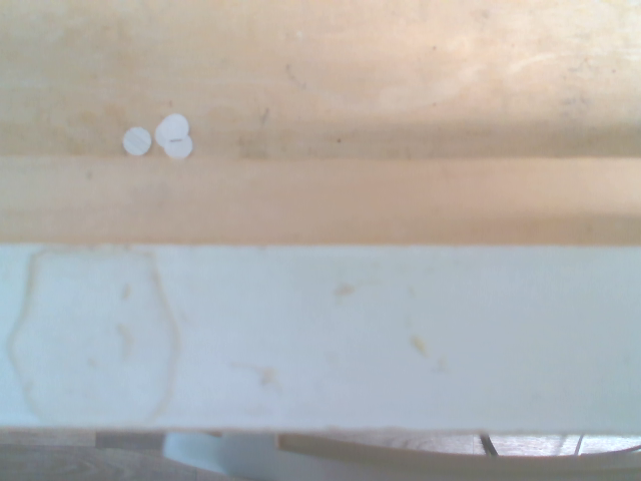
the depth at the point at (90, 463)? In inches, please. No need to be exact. Its depth is about 35 inches.
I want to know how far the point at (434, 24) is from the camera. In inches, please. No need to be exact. Roughly 7 inches from the viewpoint.
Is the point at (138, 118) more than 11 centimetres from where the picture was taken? yep
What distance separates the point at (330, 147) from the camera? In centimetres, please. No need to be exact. It's 17 centimetres away.
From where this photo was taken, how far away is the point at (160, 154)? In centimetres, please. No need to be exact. Approximately 17 centimetres.
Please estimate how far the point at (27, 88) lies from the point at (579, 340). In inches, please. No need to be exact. Just about 6 inches.
